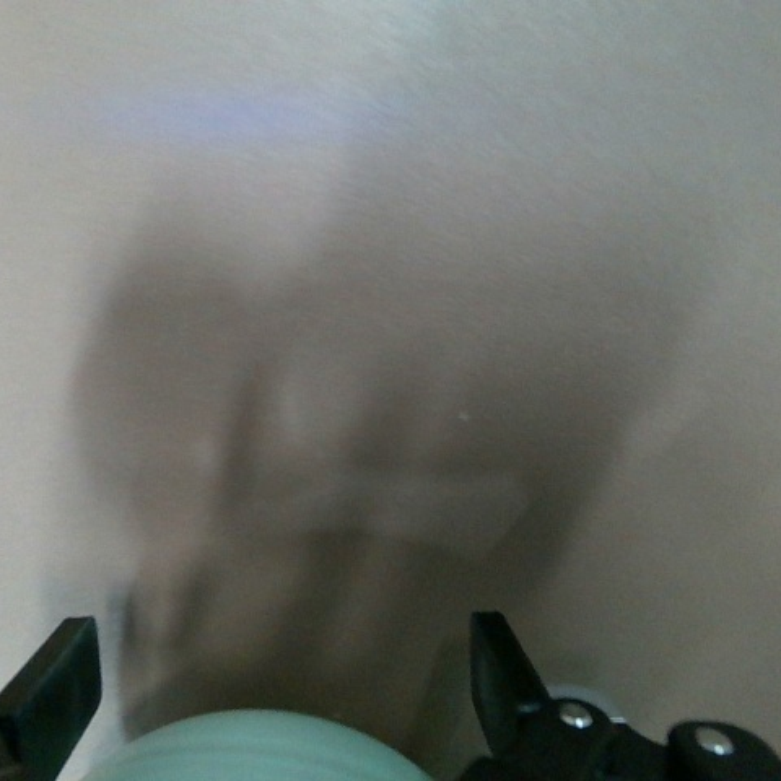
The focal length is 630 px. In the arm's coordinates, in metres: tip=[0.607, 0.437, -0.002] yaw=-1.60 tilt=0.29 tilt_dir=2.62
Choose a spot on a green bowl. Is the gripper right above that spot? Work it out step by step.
Green bowl: pixel (233, 744)
Spot straight below the gripper: (288, 622)
Error right in the picture: about -0.010 m
Error up in the picture: about -0.015 m
Picture right, in the arm's axes = (cos(yaw), sin(yaw)) = (cos(-1.60), sin(-1.60)) = (-0.029, -1.000)
Picture up, in the arm's axes = (-sin(yaw), cos(yaw)) = (1.000, -0.029)
Move = error right * picture right + error up * picture up = -0.010 * (-0.029, -1.000) + (-0.015) * (1.000, -0.029) = (-0.015, 0.010) m
Goal = tip + move = (0.607, 0.437) + (-0.015, 0.010) = (0.592, 0.447) m
Distance to move = sqrt((-0.015)^2 + 0.010^2) = 0.018 m
Lined up (within 0.02 m)? 0.018 < 0.02, so yes
